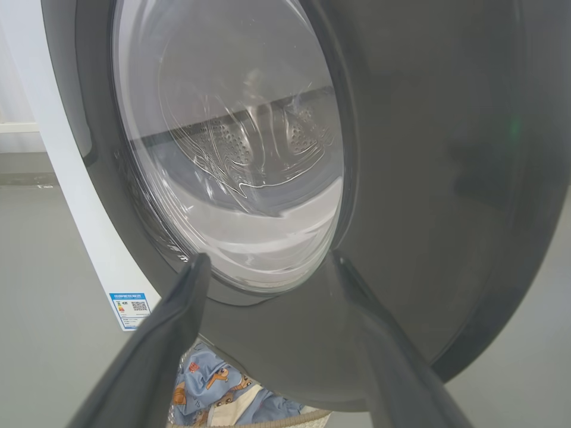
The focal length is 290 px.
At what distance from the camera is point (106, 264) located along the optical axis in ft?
1.65

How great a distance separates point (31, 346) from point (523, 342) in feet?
3.36

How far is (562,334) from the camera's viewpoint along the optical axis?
64.7cm

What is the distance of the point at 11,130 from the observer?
96.1cm

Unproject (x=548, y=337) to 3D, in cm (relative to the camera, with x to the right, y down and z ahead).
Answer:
(57.3, 27.1, 64.0)

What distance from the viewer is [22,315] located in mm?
626

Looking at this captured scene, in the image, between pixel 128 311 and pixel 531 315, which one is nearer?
pixel 128 311

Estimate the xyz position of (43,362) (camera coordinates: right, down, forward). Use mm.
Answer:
(-467, 289, 542)

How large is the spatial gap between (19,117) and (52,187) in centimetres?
26.9

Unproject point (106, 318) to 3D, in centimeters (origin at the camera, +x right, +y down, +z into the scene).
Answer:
(-39.5, 23.3, 63.7)

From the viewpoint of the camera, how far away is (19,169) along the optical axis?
3.270 feet

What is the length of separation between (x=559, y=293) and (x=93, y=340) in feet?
3.66

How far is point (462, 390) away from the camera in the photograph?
540 millimetres

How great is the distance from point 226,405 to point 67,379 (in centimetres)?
32.2

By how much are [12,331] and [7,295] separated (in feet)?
0.42

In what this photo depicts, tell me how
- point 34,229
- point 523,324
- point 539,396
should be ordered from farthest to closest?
point 34,229
point 523,324
point 539,396

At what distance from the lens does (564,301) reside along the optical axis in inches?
28.80

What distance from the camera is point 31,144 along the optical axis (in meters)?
1.04

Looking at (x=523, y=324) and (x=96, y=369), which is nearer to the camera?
(x=96, y=369)

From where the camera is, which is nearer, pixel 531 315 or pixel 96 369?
pixel 96 369

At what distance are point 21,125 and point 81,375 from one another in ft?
3.01

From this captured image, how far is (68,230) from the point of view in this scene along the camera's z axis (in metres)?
0.89

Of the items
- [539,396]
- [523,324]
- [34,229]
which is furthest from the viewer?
[34,229]
